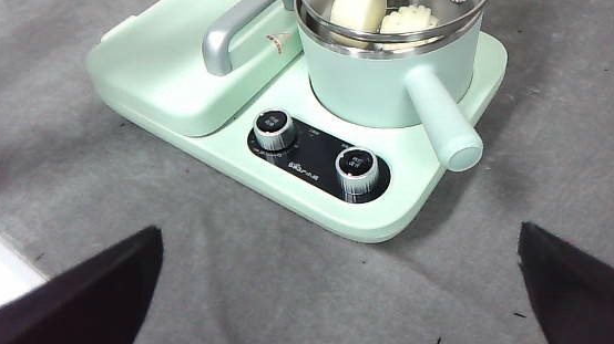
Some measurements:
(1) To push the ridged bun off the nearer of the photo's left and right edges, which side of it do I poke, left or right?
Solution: Left.
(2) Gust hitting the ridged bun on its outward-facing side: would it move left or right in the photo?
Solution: Left.
